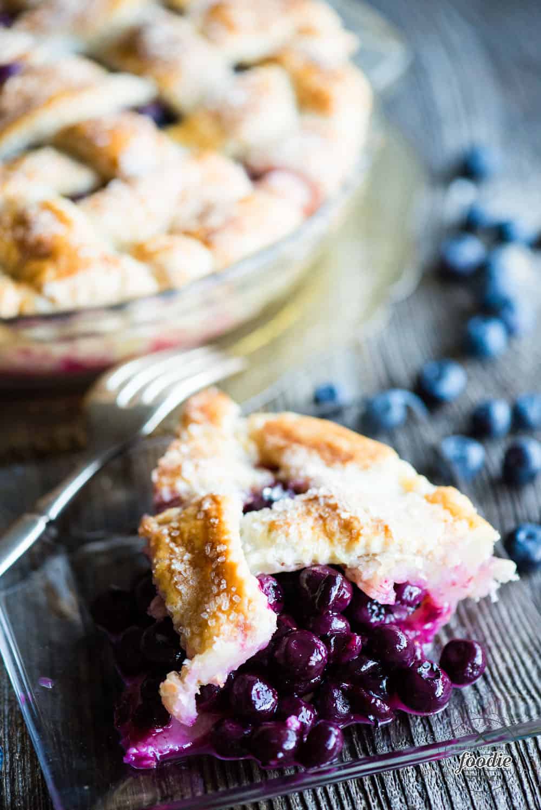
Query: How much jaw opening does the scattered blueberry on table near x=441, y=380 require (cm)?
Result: 1.4 cm
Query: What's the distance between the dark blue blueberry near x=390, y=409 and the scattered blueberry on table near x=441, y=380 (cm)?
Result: Somewhere around 3.3 cm.
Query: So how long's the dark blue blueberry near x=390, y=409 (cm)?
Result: Around 1.6 cm, longest side.
